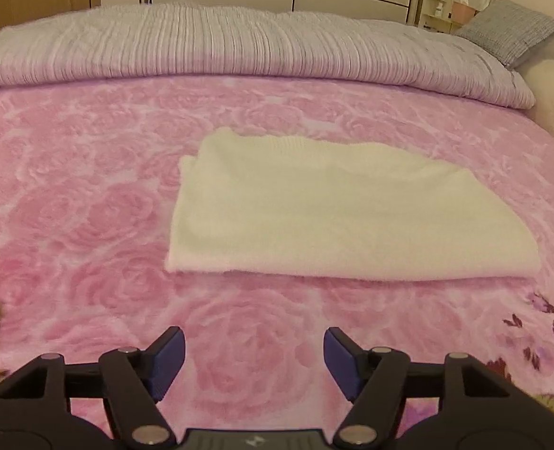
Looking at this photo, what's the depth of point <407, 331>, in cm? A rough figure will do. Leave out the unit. 29
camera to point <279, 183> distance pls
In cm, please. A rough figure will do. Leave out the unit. 44
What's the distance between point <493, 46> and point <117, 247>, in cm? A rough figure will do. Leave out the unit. 139
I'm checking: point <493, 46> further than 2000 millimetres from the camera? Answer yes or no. No.
